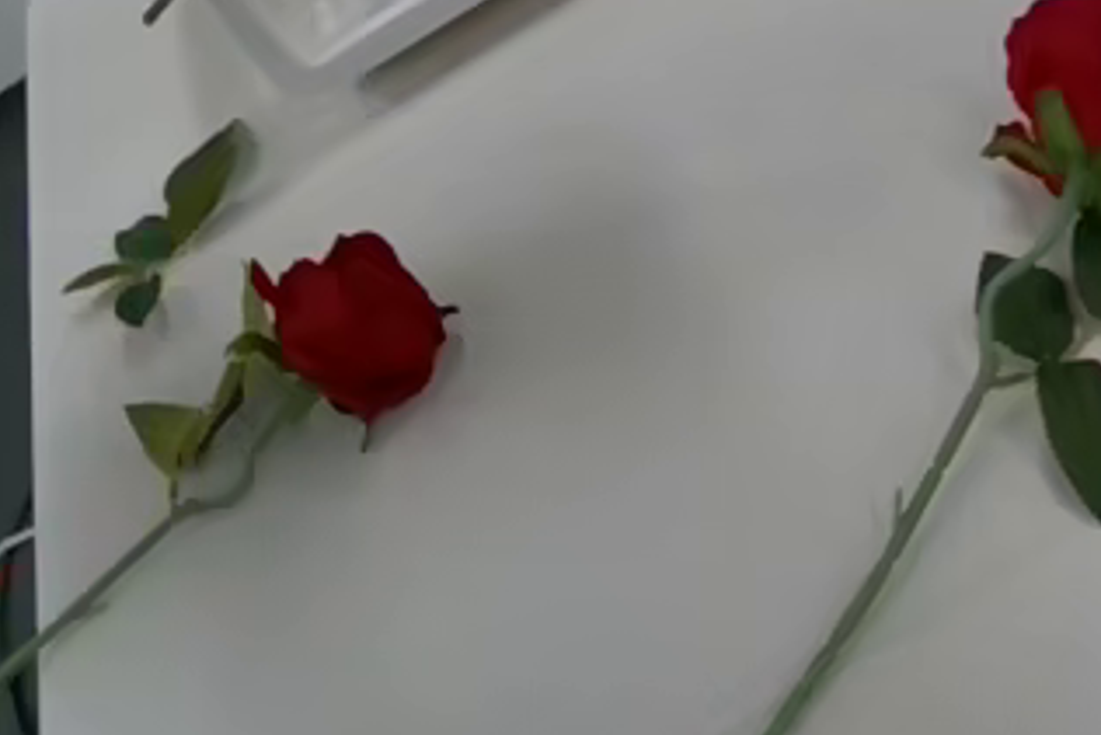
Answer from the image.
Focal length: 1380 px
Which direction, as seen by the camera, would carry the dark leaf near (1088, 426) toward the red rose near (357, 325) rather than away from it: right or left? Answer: Left.
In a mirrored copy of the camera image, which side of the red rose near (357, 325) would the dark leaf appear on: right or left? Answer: Left.
